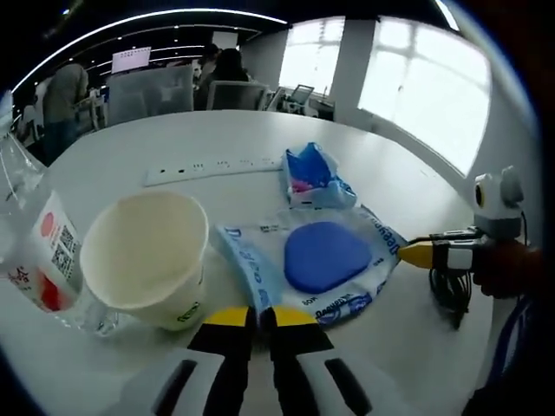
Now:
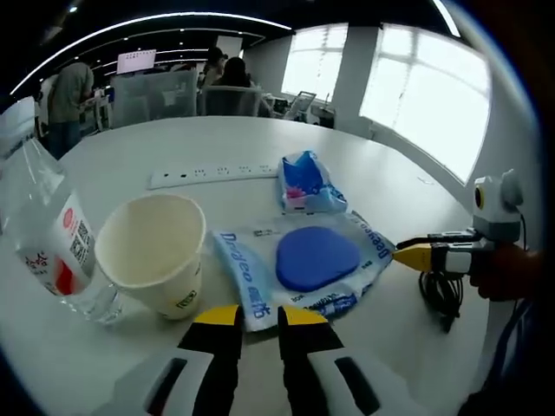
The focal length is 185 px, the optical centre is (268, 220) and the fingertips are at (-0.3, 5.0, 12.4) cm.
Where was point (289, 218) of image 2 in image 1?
[296, 213]
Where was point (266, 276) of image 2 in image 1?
[275, 276]
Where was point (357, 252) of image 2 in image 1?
[368, 249]
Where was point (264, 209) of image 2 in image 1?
[270, 203]
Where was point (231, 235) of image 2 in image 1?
[236, 231]
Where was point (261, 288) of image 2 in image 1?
[270, 290]
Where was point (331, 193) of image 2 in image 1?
[339, 185]
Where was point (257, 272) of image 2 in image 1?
[266, 272]
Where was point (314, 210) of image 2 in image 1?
[322, 204]
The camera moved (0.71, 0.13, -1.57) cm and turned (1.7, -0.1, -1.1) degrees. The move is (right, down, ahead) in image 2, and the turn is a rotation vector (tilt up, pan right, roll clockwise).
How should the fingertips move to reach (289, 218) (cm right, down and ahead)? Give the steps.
Same point in image 1: (296, 213)
Lens distortion: small
Corrected for the turn = (296, 213) rotated by (-1.7, 0.1, 1.1) degrees = (296, 219)
Parallax in x = 296 - 289 = 7 px, too small to triangulate
Estimated depth ~ 22.7 cm
Right of the camera = (x - centre x) * depth / focal length = (289 - 268) * 22.7 / 185 = 2.6 cm
Down from the camera = (y - centre y) * depth / focal length = (218 - 220) * 22.7 / 185 = -0.2 cm
Offset = (right, down, depth) - fingertips = (2.6, -0.2, 22.7) - (-0.3, 5.0, 12.4) = (2.9, -5.2, 10.3) cm
Between the fingers? no
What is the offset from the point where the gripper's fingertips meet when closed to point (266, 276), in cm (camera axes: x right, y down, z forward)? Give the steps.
Same point in image 1: (275, 276)
Lens distortion: small
Corrected for the turn = (275, 276) rotated by (-1.7, 0.1, 1.1) degrees = (274, 282)
Parallax in x = 274 - 266 = 8 px, too small to triangulate
Estimated depth ~ 16.5 cm
Right of the camera = (x - centre x) * depth / focal length = (266 - 268) * 16.5 / 185 = -0.2 cm
Down from the camera = (y - centre y) * depth / focal length = (276 - 220) * 16.5 / 185 = 5.0 cm
Offset = (right, down, depth) - fingertips = (-0.2, 5.0, 16.5) - (-0.3, 5.0, 12.4) = (0.1, 0.0, 4.1) cm
Between the fingers? no
